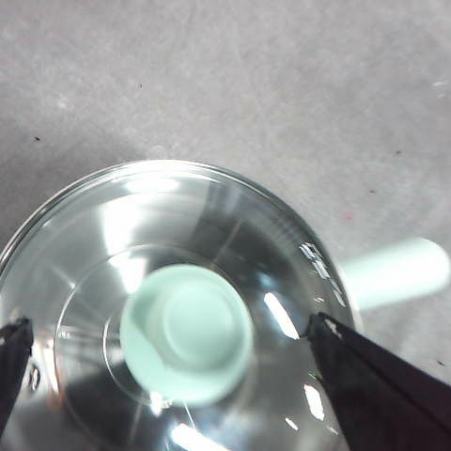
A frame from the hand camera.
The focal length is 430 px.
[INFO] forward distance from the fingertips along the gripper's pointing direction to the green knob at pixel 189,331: 1 cm
